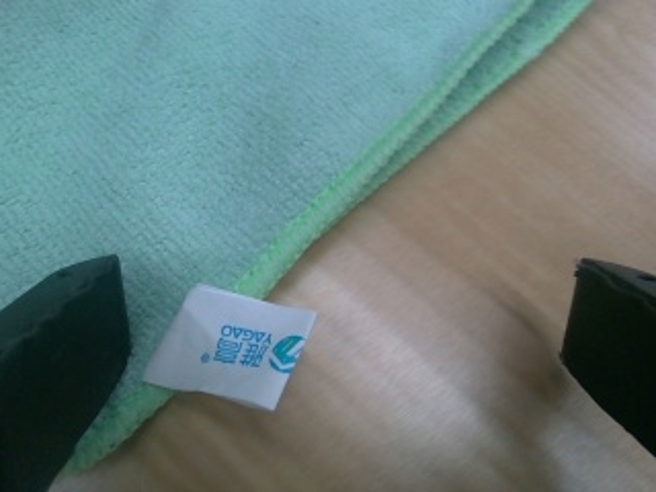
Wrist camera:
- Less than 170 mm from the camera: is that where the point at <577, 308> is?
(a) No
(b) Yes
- b
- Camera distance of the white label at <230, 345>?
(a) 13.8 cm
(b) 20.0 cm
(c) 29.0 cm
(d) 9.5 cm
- d
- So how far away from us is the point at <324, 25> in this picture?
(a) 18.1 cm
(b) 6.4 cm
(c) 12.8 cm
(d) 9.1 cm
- c
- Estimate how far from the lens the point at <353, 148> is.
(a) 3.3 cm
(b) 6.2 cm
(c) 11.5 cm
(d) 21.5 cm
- c
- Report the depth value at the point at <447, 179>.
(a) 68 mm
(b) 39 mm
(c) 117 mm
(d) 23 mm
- c
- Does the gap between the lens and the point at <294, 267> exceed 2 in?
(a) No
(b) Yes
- b
